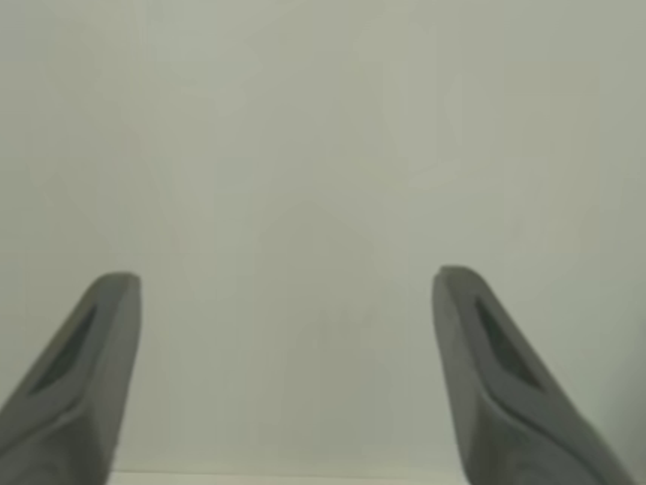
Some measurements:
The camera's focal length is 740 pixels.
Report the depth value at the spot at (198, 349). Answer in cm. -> 47.6
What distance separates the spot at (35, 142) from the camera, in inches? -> 16.7
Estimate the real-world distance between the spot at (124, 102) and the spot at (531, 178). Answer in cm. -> 22.7
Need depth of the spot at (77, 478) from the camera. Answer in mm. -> 85
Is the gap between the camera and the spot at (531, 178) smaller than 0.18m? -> no
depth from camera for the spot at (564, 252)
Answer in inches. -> 16.4
